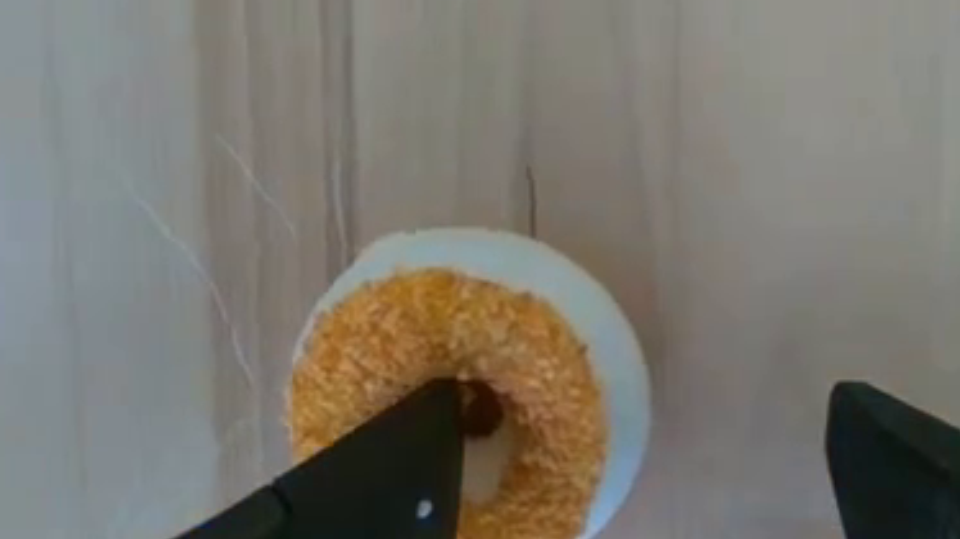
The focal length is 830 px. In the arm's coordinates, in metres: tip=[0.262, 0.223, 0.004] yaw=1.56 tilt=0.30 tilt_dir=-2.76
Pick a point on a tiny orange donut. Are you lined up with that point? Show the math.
Tiny orange donut: at (465, 435)
Spot straight below the gripper: (661, 421)
Error right in the picture ≈ -0.022 m
Error up in the picture ≈ 0.002 m
Picture right, in the arm's axes = (cos(yaw), sin(yaw)) = (cos(1.56), sin(1.56)) = (0.011, 1.000)
Picture up, in the arm's axes = (-sin(yaw), cos(yaw)) = (-1.000, 0.011)
Move = error right × picture right + error up × picture up = -0.022 × (0.011, 1.000) + 0.002 × (-1.000, 0.011) = (-0.002, -0.022) m
New position = tip + move = (0.262, 0.223) + (-0.002, -0.022) = (0.260, 0.201) m
Distance to move = √((-0.002)² + (-0.022)²) = 0.022 m
Lined up (within 0.02 m)? 0.022 ≥ 0.02, so no
